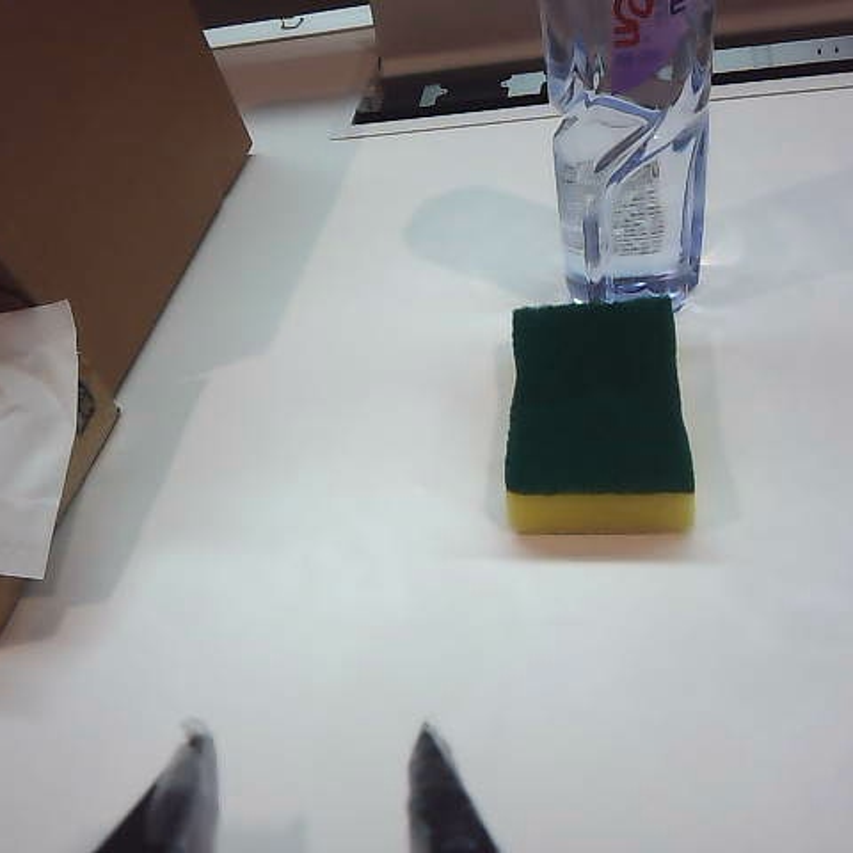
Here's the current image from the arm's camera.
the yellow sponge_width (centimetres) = 7
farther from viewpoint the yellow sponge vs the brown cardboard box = brown cardboard box
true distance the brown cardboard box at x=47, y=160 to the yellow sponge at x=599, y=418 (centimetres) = 28
